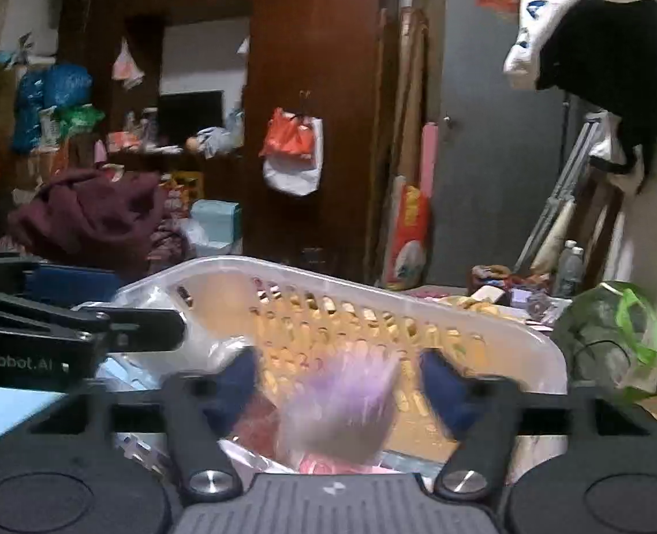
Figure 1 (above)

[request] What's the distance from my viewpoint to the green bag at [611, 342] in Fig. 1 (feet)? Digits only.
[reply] 2.5
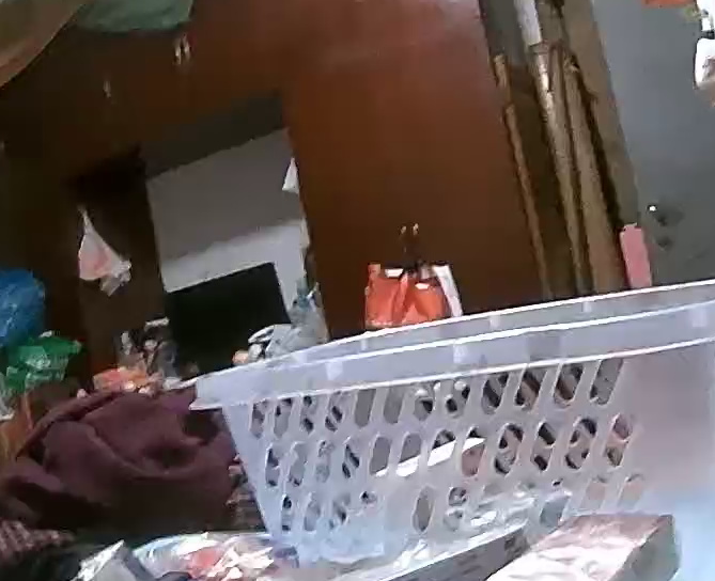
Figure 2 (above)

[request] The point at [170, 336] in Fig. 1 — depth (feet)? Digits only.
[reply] 0.6
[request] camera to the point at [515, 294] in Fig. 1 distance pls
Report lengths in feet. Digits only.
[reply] 4.5
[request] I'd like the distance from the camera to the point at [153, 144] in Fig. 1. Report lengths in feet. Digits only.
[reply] 9.4
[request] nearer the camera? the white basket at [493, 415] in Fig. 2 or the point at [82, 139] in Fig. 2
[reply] white basket at [493, 415] in Fig. 2
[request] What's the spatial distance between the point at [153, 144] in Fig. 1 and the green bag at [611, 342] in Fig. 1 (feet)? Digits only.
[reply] 9.9
